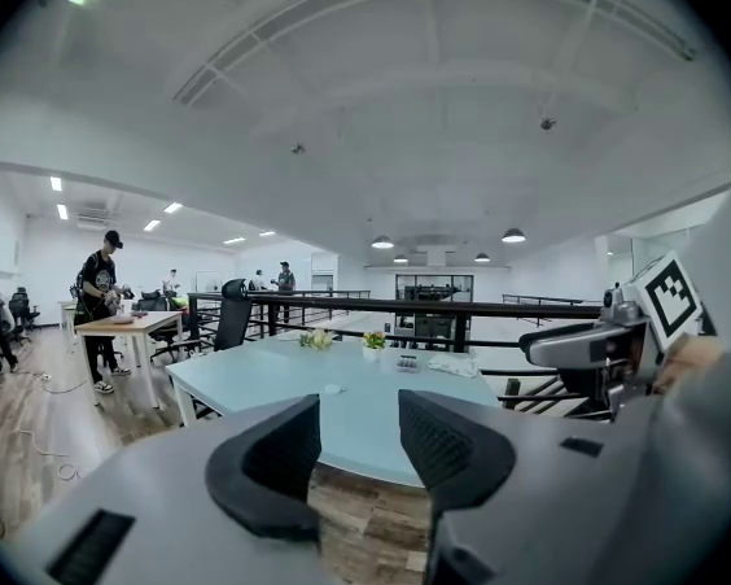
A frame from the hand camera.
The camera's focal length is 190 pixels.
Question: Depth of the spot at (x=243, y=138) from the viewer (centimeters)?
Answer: approximately 210.3 cm

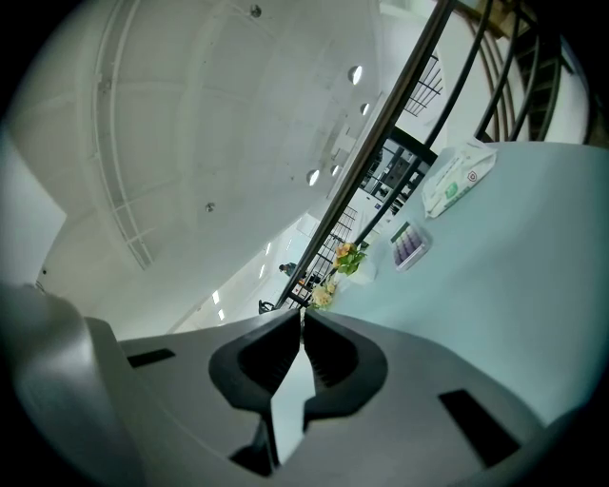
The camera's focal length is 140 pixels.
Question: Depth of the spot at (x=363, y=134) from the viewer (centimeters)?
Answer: approximately 480.6 cm

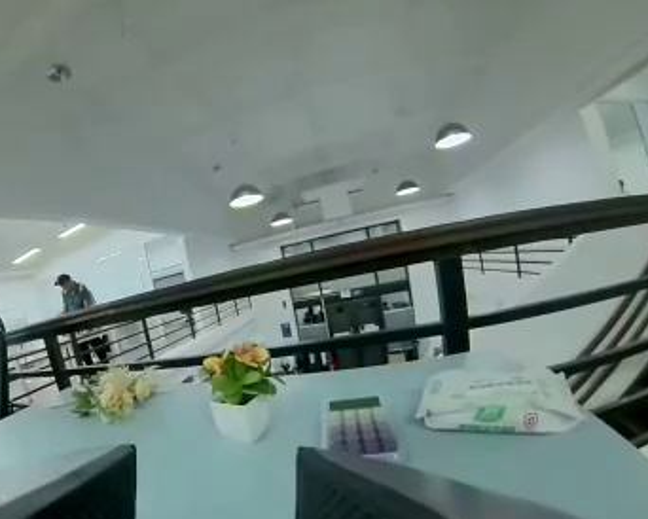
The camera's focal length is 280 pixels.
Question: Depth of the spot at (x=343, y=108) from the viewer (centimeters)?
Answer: approximately 435.6 cm

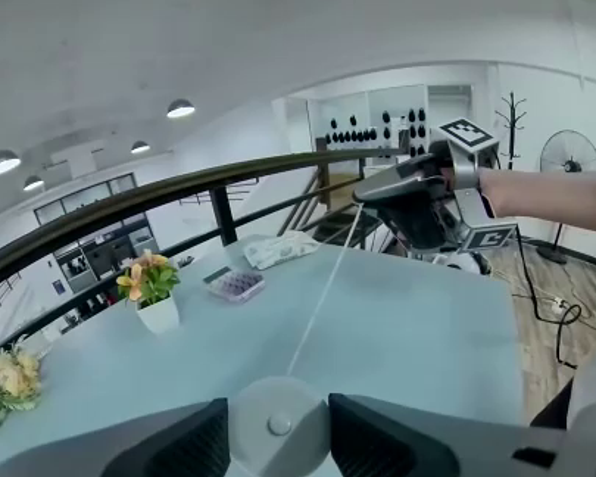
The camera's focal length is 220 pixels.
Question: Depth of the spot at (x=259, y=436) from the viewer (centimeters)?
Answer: approximately 7.0 cm

